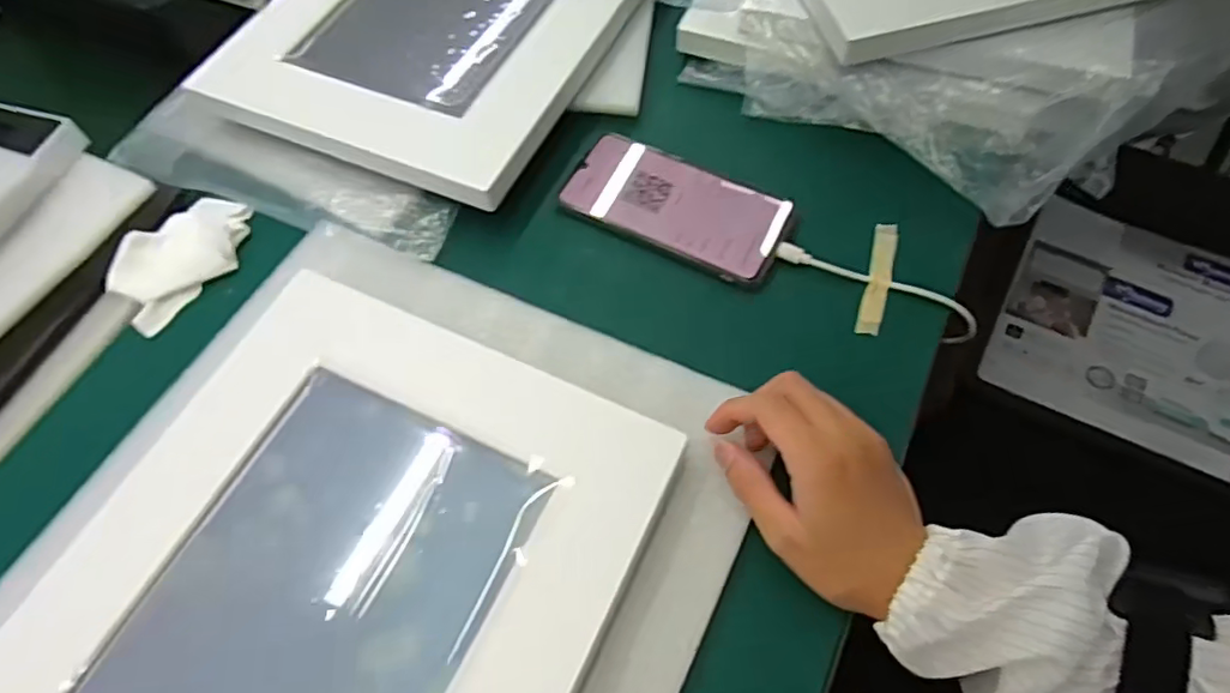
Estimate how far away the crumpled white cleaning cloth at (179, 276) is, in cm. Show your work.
Opposite edges: (126, 297), (241, 203)
Actual size across the line of sight ≈ 9.7 cm
Size in pixels = √((241 − 126)² + (297 − 203)²) = 149 px
Focal length ≈ 680 px
Distance = focal length × actual size ÷ size in pixels = 680 × 9.7 ÷ 149 = 44.3 cm
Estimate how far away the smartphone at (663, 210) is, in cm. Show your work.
Opposite edges: (575, 168), (776, 248)
Actual size across the line of sight ≈ 14.1 cm
Size in pixels = √((776 − 575)² + (248 − 168)²) = 216 px
Distance = focal length × actual size ÷ size in pixels = 680 × 14.1 ÷ 216 = 44.4 cm
